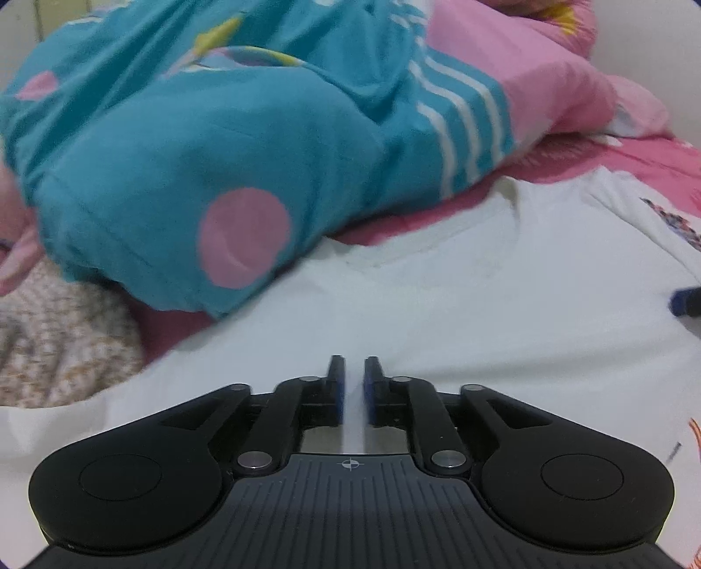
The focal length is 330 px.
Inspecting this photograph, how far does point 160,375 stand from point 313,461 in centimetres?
15.4

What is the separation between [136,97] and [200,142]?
0.070 meters

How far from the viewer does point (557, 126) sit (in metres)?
0.296

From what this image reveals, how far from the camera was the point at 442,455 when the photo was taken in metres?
0.062

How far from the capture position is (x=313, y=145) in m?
0.171

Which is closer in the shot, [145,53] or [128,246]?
[128,246]

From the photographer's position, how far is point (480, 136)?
21.9 centimetres

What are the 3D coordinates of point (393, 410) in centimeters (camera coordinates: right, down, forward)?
(1.3, 3.8, 9.8)

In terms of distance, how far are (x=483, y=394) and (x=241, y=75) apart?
203mm

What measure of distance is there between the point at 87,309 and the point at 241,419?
19.4cm

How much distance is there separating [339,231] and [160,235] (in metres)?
0.135

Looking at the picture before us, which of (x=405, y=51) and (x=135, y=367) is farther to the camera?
(x=405, y=51)

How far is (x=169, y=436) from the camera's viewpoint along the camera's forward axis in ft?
0.206

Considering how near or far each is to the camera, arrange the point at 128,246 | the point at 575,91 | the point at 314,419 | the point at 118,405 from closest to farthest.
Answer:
the point at 314,419 < the point at 128,246 < the point at 118,405 < the point at 575,91

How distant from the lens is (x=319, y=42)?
0.270m

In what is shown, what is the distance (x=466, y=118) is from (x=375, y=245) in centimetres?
11.9

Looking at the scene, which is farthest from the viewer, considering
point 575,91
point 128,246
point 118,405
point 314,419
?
point 575,91

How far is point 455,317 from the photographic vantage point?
0.175 metres

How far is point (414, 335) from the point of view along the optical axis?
0.170 metres

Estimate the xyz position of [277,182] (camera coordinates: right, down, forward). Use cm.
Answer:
(-4.0, -5.8, 16.7)

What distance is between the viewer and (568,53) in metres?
0.229

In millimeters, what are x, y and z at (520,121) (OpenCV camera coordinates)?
(143, -142, 223)

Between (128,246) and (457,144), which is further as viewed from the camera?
(457,144)
